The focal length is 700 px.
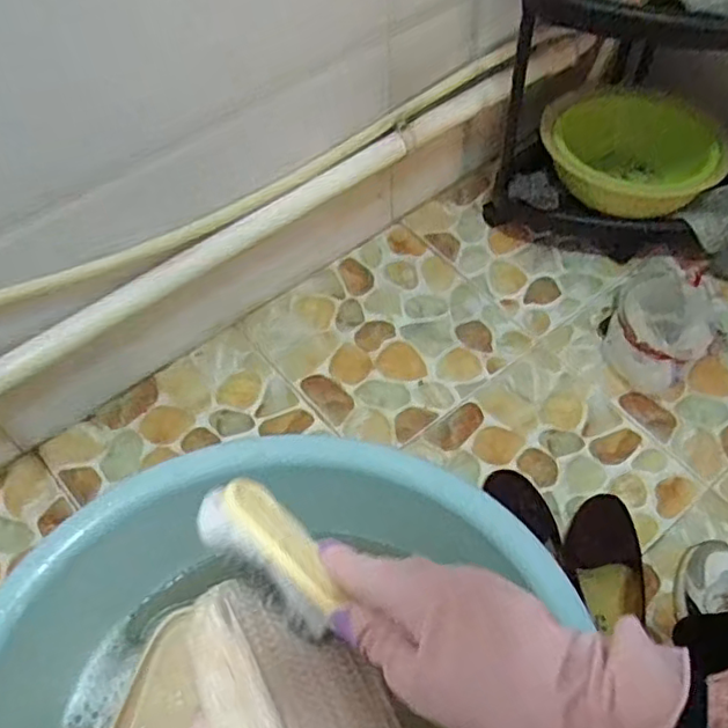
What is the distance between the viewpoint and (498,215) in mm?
1069

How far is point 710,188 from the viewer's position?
0.93 metres

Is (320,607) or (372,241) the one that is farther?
(372,241)

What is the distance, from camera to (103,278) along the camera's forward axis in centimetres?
88.7

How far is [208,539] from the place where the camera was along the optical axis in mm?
366

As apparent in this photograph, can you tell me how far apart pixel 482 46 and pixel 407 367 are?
0.40m

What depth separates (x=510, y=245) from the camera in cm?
104.3

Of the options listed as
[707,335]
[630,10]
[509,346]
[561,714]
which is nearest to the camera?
[561,714]

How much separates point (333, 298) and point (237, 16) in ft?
1.11

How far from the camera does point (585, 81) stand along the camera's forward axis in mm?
1007

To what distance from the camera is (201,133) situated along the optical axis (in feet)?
2.91

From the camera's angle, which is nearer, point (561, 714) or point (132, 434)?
point (561, 714)

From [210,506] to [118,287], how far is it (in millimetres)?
594

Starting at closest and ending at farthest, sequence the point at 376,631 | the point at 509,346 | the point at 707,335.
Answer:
the point at 376,631, the point at 707,335, the point at 509,346

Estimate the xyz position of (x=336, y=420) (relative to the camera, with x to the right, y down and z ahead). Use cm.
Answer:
(-3.5, 7.7, 91.6)

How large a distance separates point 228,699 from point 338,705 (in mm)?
60

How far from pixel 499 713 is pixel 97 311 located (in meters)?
0.74

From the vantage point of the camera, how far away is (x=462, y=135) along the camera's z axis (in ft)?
3.44

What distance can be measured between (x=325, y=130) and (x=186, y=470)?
520mm

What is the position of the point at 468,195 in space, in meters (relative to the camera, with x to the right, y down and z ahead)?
(0.159, -0.247, 1.093)

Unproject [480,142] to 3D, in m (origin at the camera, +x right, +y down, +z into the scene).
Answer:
(0.172, -0.310, 1.059)

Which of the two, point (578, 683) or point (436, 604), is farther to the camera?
point (436, 604)

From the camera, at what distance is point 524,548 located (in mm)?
486
